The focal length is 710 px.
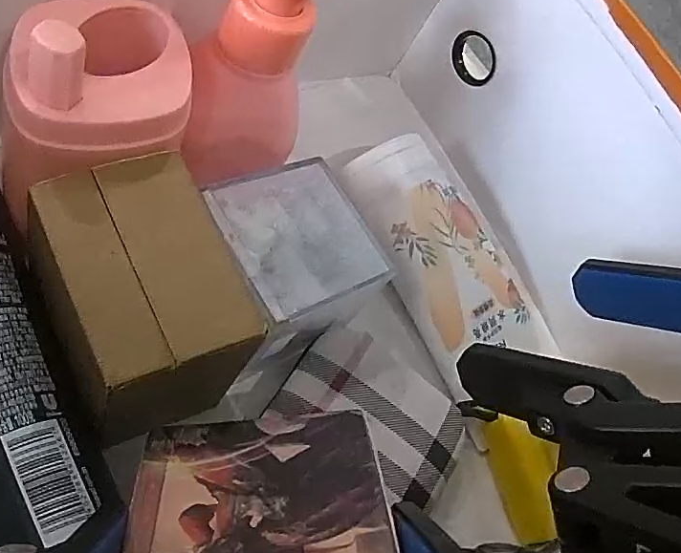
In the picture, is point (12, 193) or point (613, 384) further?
point (12, 193)

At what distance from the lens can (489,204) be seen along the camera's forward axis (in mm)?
301

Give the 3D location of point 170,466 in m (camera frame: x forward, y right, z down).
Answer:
(0.148, -0.036, 0.041)

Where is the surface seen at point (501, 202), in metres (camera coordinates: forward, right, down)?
(0.294, 0.068, -0.031)

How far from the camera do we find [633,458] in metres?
0.131

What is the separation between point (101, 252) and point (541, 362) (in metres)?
0.109

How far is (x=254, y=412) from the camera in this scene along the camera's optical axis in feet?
0.678

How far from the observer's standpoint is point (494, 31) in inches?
10.64

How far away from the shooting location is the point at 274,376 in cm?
21.4

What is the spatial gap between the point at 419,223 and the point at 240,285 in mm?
96

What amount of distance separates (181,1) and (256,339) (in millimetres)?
114

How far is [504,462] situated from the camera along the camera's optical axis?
0.233 metres

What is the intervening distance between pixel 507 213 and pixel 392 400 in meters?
0.112

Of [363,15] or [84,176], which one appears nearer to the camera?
[84,176]

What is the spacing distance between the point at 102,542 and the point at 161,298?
63 millimetres

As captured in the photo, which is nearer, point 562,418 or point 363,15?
point 562,418

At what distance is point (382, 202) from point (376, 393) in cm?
7.0

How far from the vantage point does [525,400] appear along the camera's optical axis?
0.545 feet

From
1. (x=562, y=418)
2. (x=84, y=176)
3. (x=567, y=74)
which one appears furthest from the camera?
(x=567, y=74)

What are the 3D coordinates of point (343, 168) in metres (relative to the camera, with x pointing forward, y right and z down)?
(0.257, 0.002, -0.039)

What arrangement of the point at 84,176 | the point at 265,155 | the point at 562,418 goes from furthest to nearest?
the point at 265,155
the point at 84,176
the point at 562,418

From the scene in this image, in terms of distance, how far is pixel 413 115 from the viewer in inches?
12.41

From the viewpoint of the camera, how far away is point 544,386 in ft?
0.535
